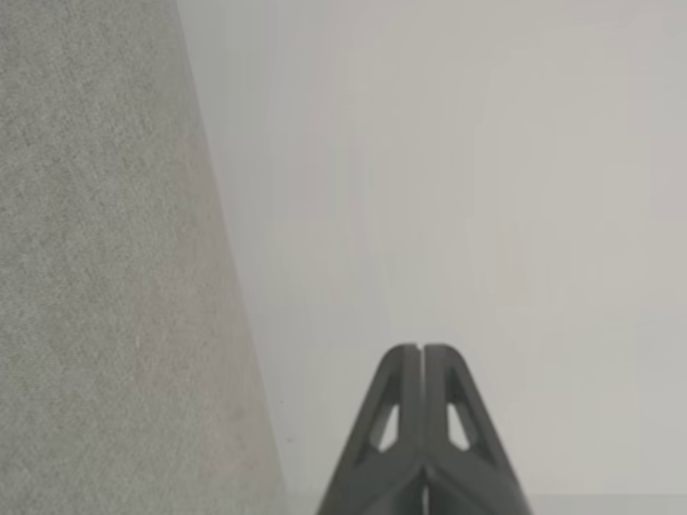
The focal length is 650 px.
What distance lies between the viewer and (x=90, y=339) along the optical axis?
0.830ft

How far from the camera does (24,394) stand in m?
0.210

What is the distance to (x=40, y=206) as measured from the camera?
227 mm

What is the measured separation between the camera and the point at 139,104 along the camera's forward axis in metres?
0.313

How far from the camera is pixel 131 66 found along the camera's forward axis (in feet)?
1.010

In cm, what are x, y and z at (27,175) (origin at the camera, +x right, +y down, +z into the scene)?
(-9.9, -2.5, 22.2)

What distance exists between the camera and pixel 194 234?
1.231 feet

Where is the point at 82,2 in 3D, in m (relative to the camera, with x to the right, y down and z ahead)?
(-0.098, -0.096, 0.268)

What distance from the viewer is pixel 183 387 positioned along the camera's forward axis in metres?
0.341

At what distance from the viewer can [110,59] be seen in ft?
0.940

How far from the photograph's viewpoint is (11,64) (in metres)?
0.217

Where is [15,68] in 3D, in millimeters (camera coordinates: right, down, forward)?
(-101, -58, 220)

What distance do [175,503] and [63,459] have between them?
105 millimetres
